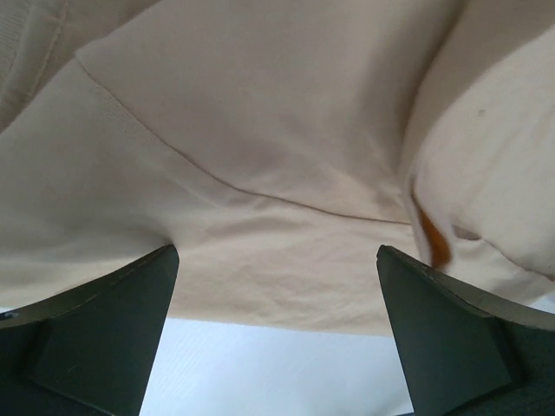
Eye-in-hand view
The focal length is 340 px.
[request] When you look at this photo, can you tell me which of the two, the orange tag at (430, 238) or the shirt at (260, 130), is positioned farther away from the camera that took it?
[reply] the orange tag
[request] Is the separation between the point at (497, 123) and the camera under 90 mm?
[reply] no
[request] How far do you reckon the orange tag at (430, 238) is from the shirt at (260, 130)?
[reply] 141 mm
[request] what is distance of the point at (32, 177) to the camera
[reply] 121 mm
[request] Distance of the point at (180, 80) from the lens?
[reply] 120 mm
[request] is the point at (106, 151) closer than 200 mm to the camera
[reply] yes
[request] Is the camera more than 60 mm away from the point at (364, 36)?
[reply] yes
